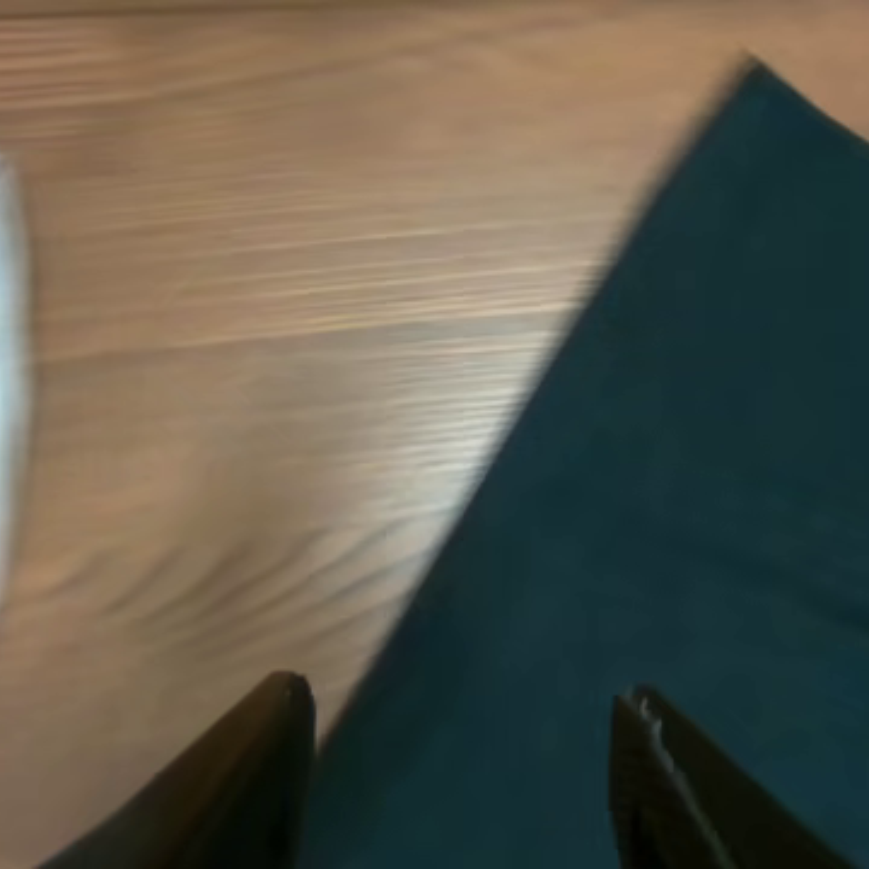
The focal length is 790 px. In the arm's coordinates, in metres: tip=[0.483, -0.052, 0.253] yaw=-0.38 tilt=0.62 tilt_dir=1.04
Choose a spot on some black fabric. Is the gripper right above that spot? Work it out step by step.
Black fabric: pixel (853, 510)
Where the gripper would land: (399, 603)
Gap right in the picture ≈ 0.217 m
Gap up in the picture ≈ 0.045 m
Picture right, in the arm's axes = (cos(yaw), sin(yaw)) = (cos(-0.38), sin(-0.38)) = (0.929, -0.371)
Picture up, in the arm's axes = (-sin(yaw), cos(yaw)) = (0.371, 0.929)
Move = gap right * picture right + gap up * picture up = 0.217 * (0.929, -0.371) + 0.045 * (0.371, 0.929) = (0.218, -0.039) m
Goal = tip + move = (0.483, -0.052) + (0.218, -0.039) = (0.701, -0.091) m
Distance to move = sqrt(0.218^2 + (-0.039)^2) = 0.221 m
Lined up (within 0.02 m)? 0.221 >= 0.02, so no
